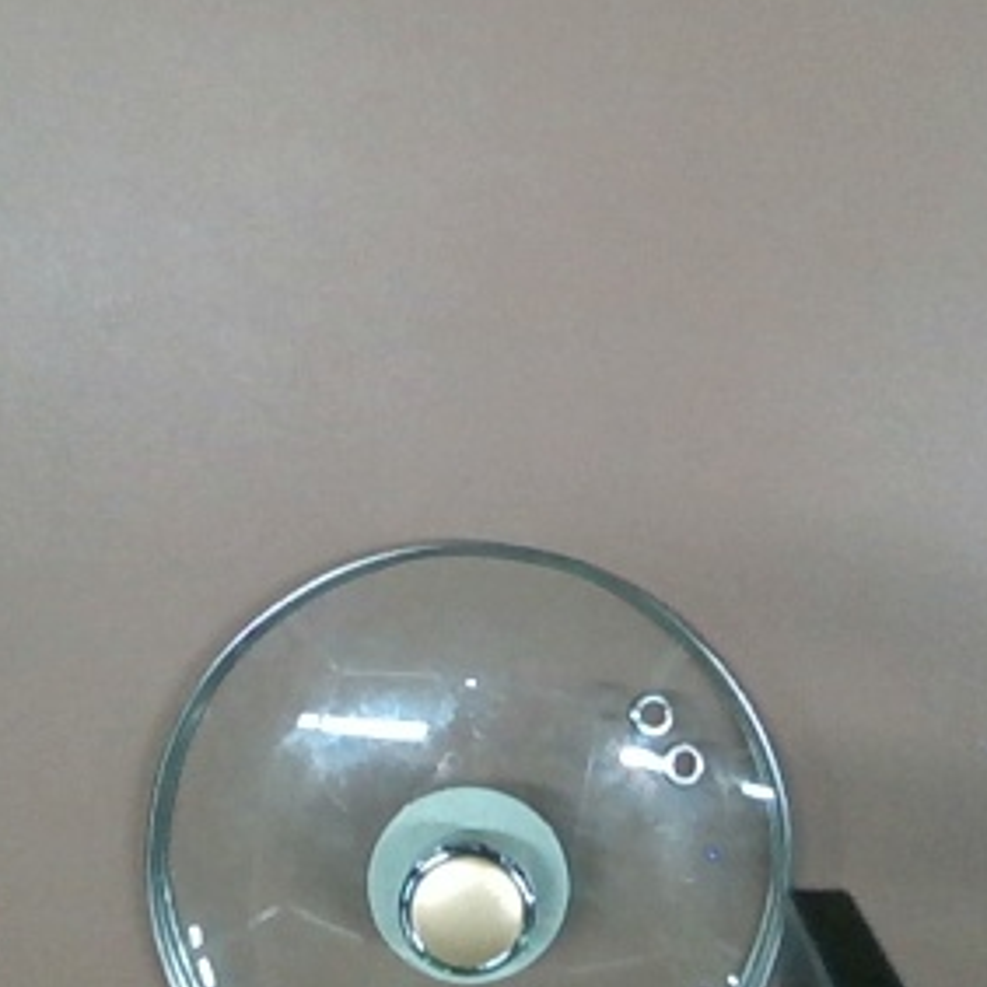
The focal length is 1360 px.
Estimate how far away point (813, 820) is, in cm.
51.3
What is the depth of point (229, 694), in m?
0.51
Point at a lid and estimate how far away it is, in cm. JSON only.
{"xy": [470, 845], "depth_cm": 46.0}
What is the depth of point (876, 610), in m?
0.51
